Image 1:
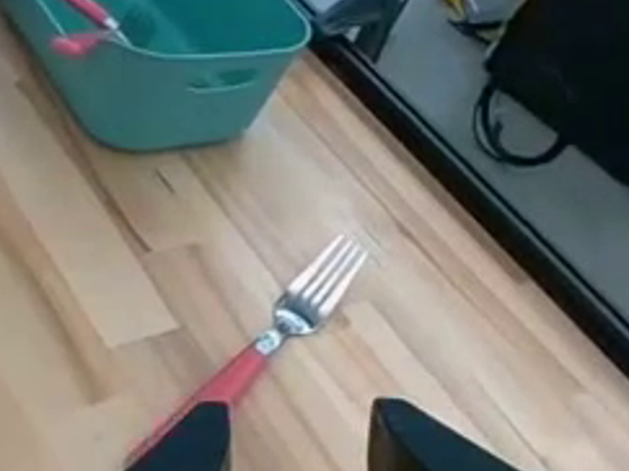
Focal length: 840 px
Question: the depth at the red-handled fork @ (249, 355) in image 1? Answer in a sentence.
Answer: The camera is 41.3 centimeters from the red-handled fork @ (249, 355) in image 1.

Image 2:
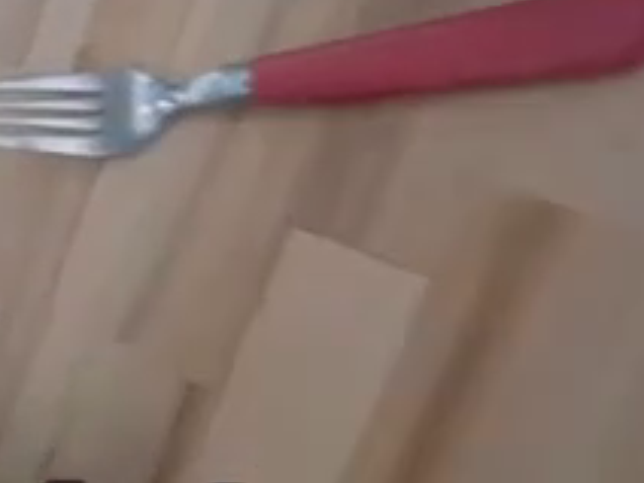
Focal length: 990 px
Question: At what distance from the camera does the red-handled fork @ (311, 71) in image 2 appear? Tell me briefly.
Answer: Roughly 27.5 centimeters from the viewpoint.

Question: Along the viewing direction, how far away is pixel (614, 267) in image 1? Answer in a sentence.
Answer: I'd estimate 230.9 centimeters.

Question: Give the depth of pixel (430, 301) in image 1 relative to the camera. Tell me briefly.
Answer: About 50.9 centimeters.

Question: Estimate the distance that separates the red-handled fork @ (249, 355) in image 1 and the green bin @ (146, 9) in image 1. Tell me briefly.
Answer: Straight line: 32.1 centimeters.

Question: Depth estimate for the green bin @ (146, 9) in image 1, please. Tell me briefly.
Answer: Looks like 62.0 centimeters.

